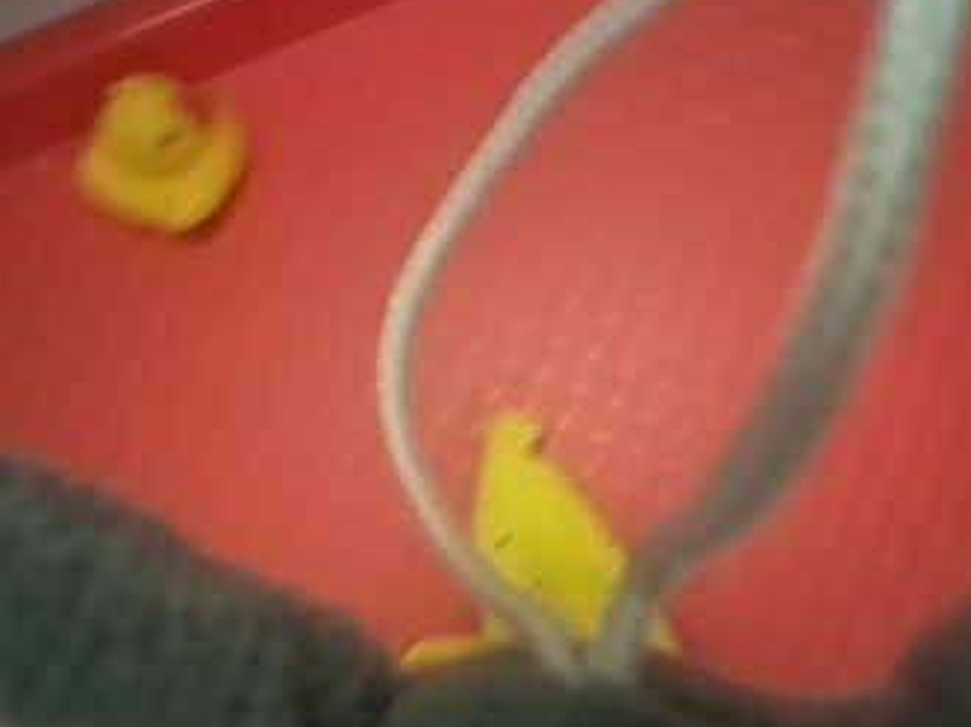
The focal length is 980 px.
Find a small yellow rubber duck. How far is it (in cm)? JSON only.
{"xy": [160, 166], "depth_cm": 20.4}
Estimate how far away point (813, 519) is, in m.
0.214
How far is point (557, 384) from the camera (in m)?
0.213
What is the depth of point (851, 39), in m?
0.220
